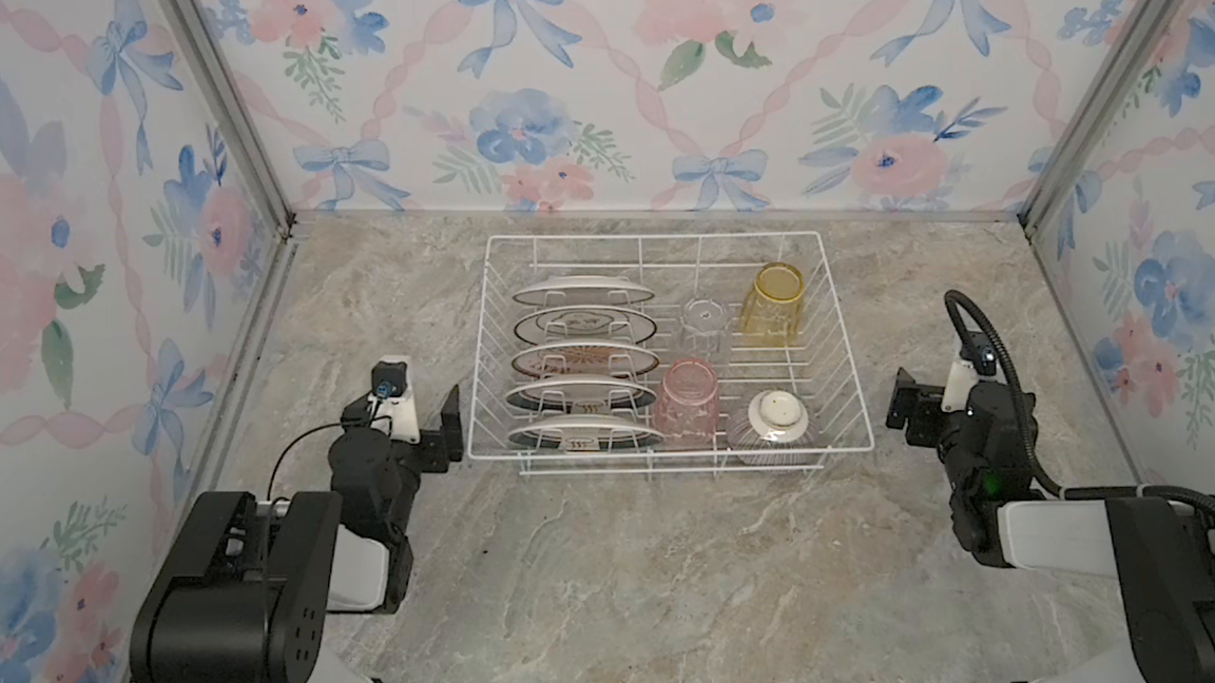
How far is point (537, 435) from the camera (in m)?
0.915
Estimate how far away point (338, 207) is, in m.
1.251
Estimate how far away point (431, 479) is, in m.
0.954
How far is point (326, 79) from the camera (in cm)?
108.1
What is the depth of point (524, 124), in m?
1.141
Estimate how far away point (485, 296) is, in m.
0.986
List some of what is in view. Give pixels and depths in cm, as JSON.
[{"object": "white wire dish rack", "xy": [683, 354], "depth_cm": 99.1}, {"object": "yellow plastic cup", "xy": [770, 316], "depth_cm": 100.5}, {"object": "pink plastic cup", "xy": [687, 407], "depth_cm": 90.0}, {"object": "small white bowl", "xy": [776, 416], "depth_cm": 92.2}, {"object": "clear plastic cup", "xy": [702, 320], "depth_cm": 96.6}]
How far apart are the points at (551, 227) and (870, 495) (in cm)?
59.9
